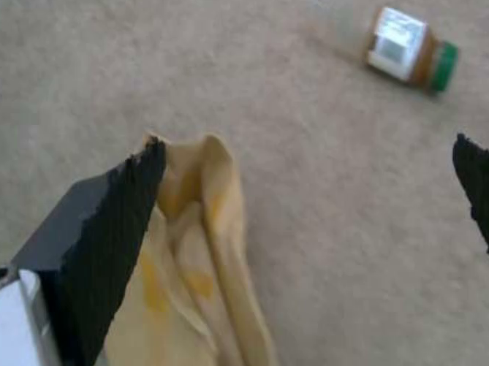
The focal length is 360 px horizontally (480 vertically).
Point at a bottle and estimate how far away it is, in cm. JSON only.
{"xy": [384, 38], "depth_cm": 37.7}
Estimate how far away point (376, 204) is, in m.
0.324
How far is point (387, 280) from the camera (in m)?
0.290
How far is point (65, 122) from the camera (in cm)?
34.6
